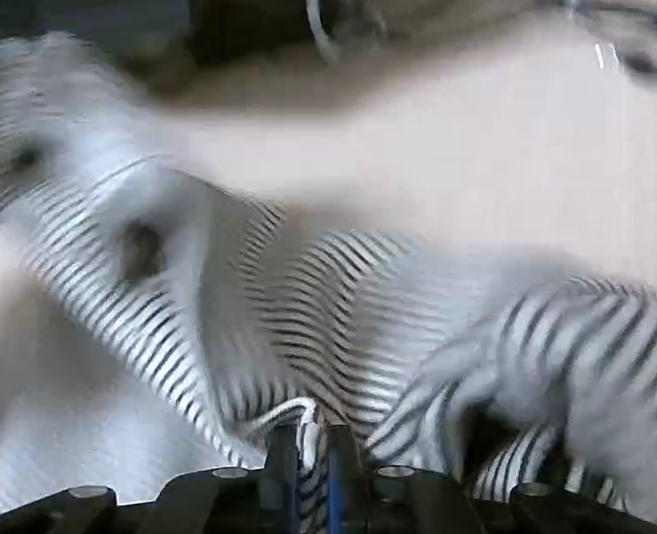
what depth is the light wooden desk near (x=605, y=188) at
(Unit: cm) 28.0 cm
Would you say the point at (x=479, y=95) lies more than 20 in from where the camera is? no
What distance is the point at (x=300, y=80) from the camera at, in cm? 43.3 cm
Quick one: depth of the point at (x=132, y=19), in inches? 12.3 in
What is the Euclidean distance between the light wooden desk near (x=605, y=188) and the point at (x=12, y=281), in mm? 311 mm
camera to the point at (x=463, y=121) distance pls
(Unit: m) 0.348 m
